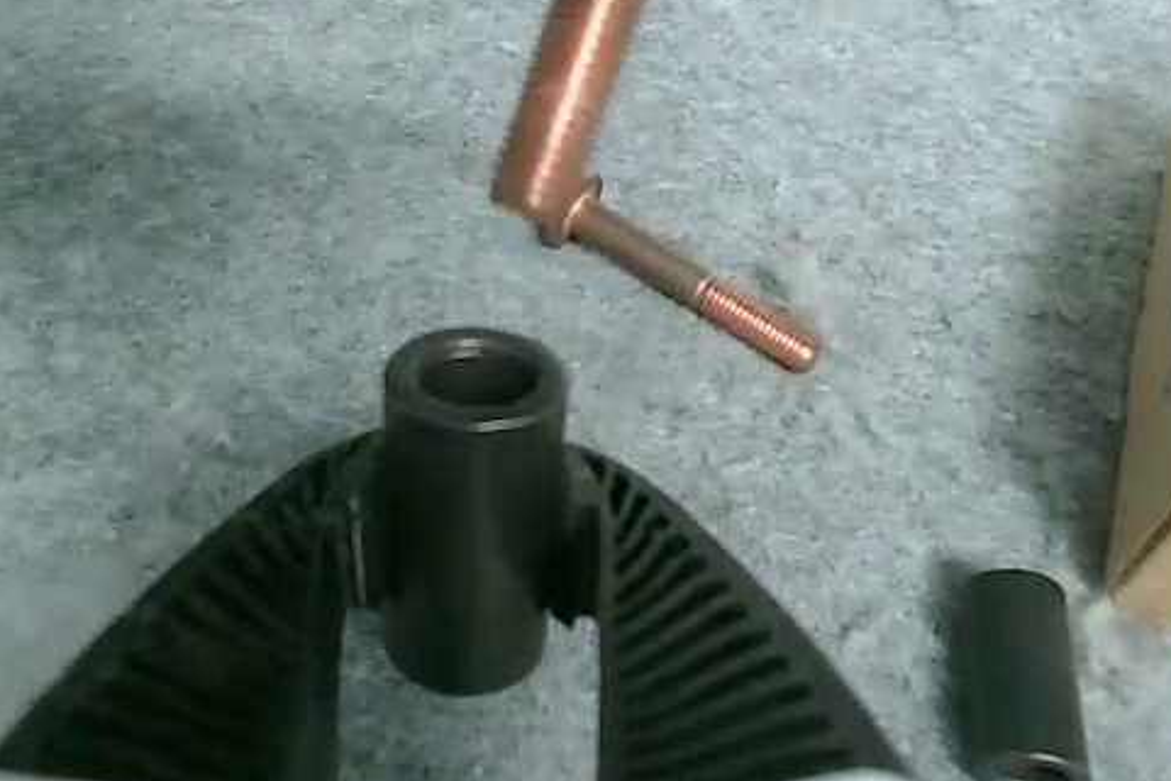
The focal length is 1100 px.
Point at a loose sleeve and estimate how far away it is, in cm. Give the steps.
Pixel: (1016, 677)
Endpoints: (951, 695), (1077, 678)
Size in the image = √((1077 - 951)² + (695 - 678)²) = 127 px
Physical size ≈ 2.1 cm
Distance from the camera = focal length × physical size / size in the image = 1100 × 2.1 / 127 = 18.2 cm
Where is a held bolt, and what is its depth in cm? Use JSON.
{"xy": [576, 37], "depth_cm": 10.5}
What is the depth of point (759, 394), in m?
0.239
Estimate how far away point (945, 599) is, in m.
0.208
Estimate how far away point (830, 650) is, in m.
0.198
